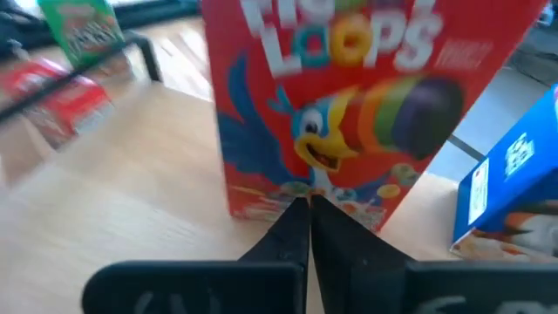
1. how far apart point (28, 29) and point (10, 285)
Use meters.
0.551 meters
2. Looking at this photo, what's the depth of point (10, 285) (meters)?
0.107 meters
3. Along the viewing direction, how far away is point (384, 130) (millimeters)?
82 millimeters
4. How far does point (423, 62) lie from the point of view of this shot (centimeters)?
6.6 centimeters
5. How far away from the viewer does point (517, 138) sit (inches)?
4.5 inches
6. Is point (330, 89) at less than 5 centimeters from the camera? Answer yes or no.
no
